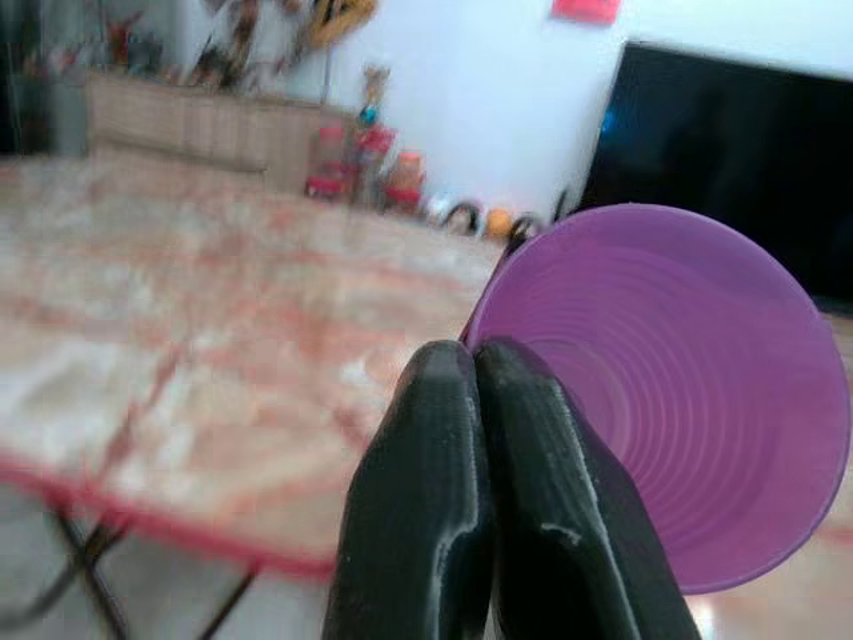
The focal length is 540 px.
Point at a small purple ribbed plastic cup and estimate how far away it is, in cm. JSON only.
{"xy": [695, 354], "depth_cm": 13.8}
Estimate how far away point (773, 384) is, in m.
0.121
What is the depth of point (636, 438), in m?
0.149
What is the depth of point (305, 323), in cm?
50.3
